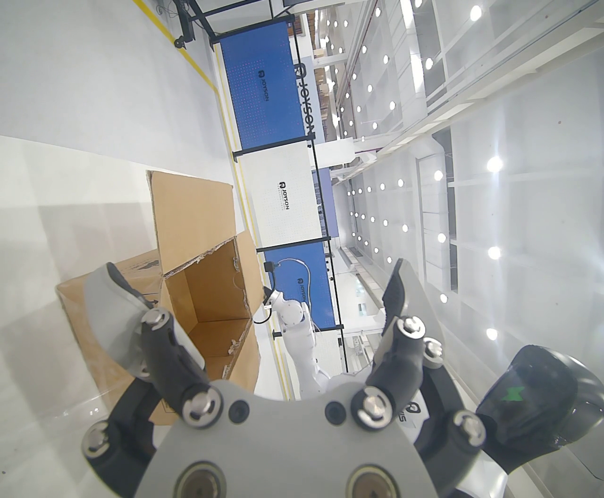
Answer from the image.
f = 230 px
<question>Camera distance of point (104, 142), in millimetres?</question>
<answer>1018</answer>
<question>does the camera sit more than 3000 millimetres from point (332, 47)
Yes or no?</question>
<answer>Yes.</answer>
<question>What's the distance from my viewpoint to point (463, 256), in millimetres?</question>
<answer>4558</answer>
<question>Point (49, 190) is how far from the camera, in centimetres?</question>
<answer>28.3</answer>
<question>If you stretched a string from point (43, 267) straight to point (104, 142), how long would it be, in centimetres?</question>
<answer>108.3</answer>
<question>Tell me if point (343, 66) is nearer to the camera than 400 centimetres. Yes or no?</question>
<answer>No.</answer>
